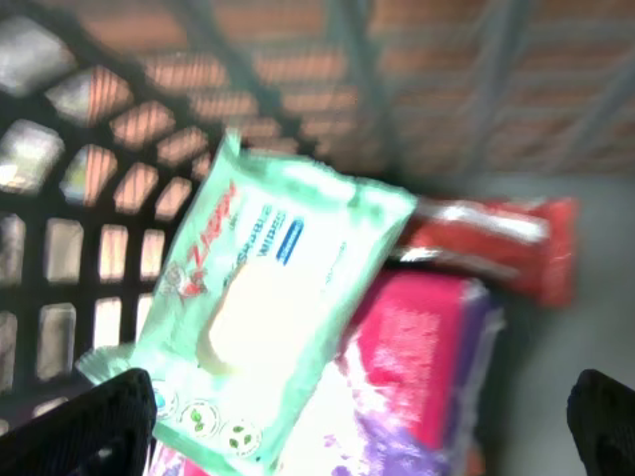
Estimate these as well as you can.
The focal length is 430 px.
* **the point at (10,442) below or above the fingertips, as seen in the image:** below
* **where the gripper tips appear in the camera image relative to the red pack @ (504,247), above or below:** below
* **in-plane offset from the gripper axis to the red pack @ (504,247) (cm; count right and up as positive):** [7.0, -2.3]
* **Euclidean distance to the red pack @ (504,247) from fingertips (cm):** 13.8
